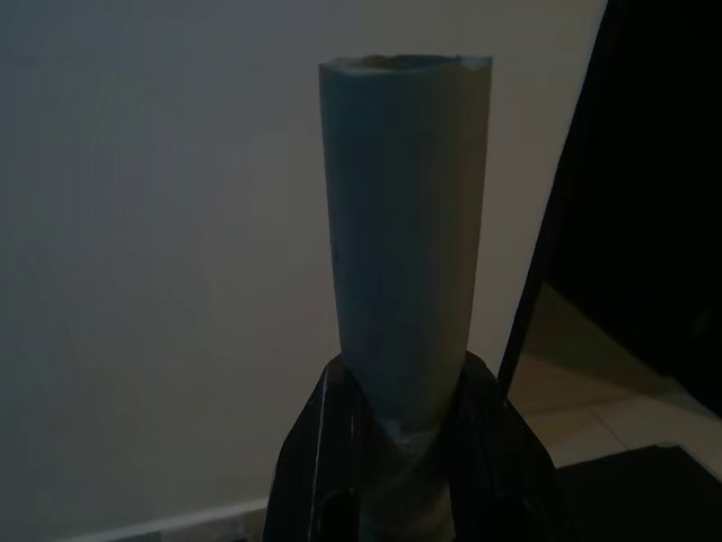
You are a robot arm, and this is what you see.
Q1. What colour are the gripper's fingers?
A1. Black

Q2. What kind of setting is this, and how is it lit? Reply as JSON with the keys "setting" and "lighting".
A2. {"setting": "indoors, beside a plain wall", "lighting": "dim"}

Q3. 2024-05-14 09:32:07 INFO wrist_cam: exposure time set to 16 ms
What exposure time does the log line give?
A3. 16 ms

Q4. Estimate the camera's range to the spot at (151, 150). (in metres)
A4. Estimated at 0.420 metres.

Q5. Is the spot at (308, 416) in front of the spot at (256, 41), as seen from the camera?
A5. Yes.

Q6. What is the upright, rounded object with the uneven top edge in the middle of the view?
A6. It is a tube-like object, held upright between the gripper's fingers.

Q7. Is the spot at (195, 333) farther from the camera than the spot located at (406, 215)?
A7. Yes.

